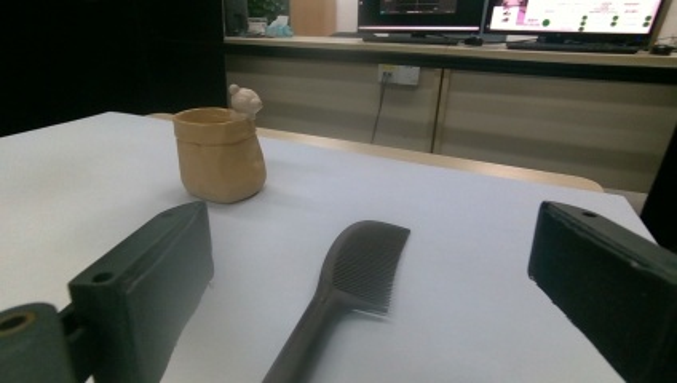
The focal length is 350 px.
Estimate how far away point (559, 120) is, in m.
1.288
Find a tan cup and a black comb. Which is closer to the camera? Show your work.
Tan cup: pixel (222, 165), depth ≈ 31.7 cm
Black comb: pixel (363, 257), depth ≈ 25.6 cm
Comparison: 25.6 < 31.7
Closer: black comb
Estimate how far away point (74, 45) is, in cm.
124.7
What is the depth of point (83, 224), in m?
0.298
